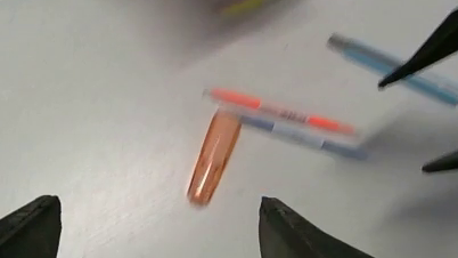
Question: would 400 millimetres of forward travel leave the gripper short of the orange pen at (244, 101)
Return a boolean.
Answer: False

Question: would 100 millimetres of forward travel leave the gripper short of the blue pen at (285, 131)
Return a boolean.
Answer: True

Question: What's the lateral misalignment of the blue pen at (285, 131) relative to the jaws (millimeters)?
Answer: Right by 108 millimetres.

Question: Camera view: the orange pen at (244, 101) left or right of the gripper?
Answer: Right.

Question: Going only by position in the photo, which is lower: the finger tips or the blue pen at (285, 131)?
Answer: The finger tips.

